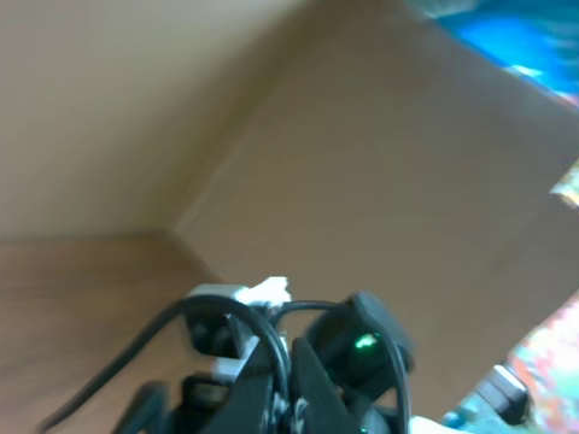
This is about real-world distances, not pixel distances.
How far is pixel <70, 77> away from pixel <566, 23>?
About 254.6 cm apart.
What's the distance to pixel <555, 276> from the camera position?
75.0 cm from the camera.
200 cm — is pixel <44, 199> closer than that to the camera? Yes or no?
yes
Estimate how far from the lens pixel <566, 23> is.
Its depth is about 211.8 cm.
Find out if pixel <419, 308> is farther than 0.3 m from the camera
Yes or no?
yes
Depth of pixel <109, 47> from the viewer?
Roughly 58.8 cm from the viewpoint.
